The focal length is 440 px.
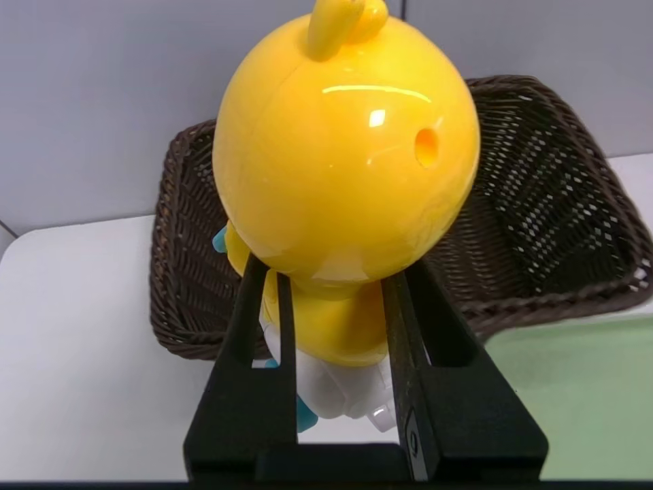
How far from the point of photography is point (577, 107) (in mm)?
378

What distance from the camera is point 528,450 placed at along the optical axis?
0.272 feet

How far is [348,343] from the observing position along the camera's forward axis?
0.463ft

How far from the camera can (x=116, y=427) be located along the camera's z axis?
1.052 ft

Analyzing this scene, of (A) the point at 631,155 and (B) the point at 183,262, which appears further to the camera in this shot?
(A) the point at 631,155

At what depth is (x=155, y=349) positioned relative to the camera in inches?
14.03

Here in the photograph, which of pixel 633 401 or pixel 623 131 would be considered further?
pixel 623 131

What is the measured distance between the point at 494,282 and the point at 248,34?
0.259m

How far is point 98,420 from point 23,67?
268mm

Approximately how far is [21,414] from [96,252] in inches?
6.27

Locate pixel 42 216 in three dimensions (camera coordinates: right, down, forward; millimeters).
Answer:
(-294, -29, 433)

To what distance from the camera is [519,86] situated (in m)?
0.334

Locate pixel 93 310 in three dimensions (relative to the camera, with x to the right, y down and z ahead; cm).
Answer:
(-21.2, 6.0, 38.3)

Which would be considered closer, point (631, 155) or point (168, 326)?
point (168, 326)

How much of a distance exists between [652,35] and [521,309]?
0.797 ft

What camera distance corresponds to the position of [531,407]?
1.001 ft

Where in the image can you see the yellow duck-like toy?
(339, 150)

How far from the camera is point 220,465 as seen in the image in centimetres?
8.0
